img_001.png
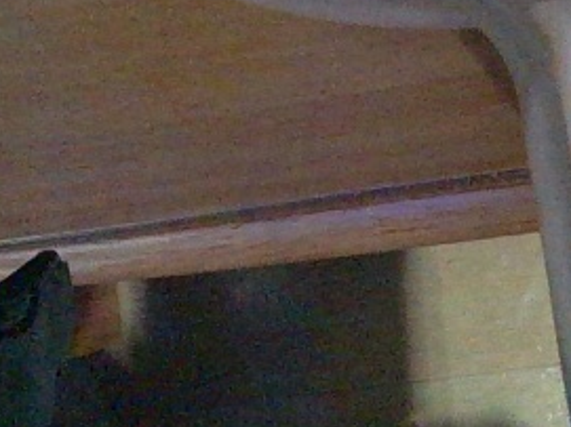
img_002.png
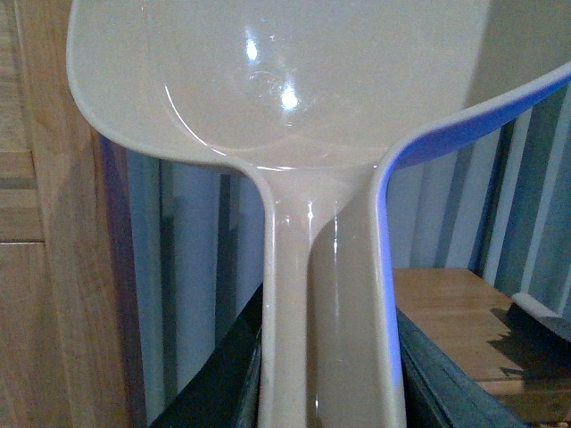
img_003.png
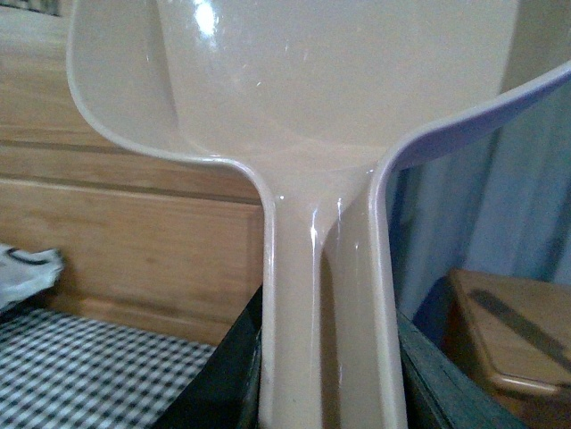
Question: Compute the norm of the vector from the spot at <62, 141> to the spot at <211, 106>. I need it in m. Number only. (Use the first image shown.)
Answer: 0.03

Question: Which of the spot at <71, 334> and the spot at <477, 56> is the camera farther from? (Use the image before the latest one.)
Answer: spot at <71, 334>

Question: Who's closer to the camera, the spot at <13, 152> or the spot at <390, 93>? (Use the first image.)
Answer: spot at <390, 93>

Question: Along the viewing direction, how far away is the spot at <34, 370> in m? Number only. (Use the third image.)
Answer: 0.51

